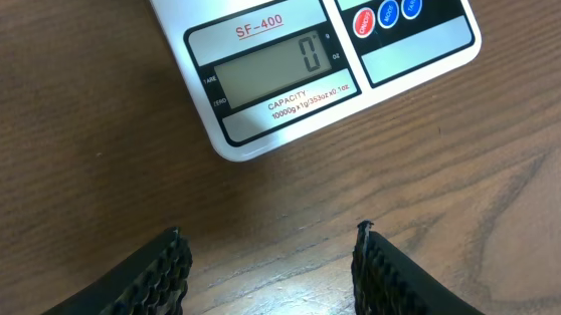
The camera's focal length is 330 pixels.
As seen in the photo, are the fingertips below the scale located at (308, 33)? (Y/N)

Y

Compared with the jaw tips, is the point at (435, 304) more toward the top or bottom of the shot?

bottom

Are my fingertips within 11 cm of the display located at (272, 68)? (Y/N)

Y

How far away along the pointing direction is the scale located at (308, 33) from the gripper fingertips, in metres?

0.087

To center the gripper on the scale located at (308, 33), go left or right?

right

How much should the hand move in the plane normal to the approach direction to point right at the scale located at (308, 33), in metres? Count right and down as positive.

0.016, -0.048

